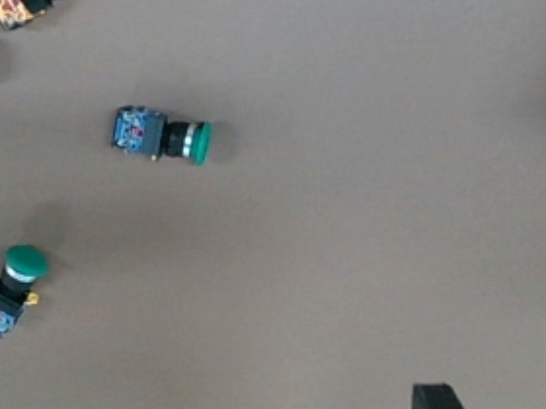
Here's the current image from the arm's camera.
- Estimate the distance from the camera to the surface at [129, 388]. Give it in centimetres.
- 71.5 cm
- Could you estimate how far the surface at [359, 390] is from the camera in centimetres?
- 71.8 cm
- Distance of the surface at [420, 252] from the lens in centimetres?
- 68.0 cm
